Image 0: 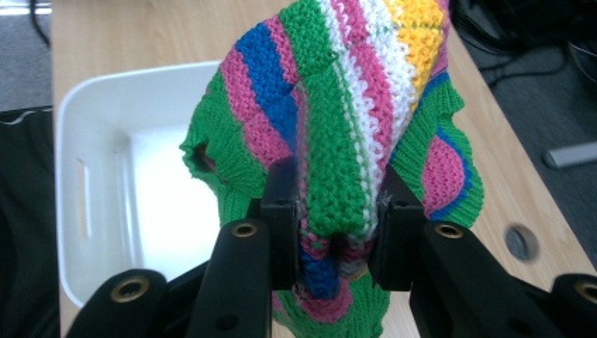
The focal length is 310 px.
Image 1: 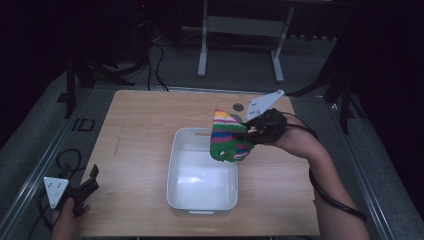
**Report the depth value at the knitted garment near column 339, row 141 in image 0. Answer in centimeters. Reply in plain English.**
Roughly 8.0 centimetres.

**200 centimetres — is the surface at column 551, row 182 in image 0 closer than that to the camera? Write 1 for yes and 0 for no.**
1

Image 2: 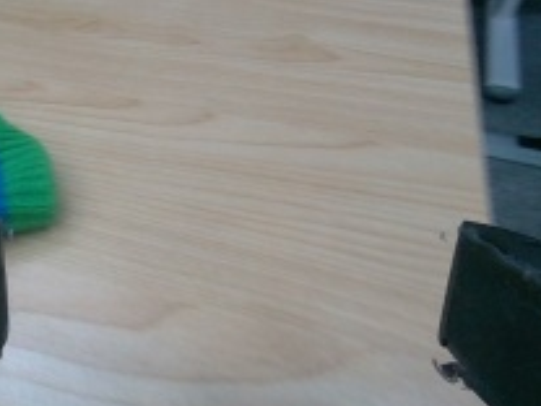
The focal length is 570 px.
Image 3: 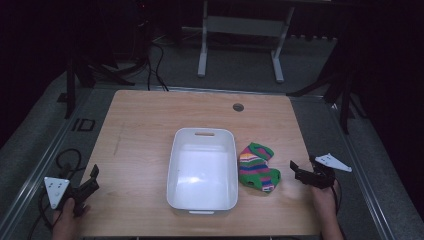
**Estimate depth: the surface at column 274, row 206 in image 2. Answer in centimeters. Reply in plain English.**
It's roughly 21.4 centimetres from the lens.

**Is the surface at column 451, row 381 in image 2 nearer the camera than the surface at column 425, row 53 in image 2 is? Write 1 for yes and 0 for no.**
1

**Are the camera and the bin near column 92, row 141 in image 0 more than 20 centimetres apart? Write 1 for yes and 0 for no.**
1

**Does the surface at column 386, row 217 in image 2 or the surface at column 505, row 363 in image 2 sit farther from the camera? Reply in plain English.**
The surface at column 386, row 217 in image 2, I'd say.

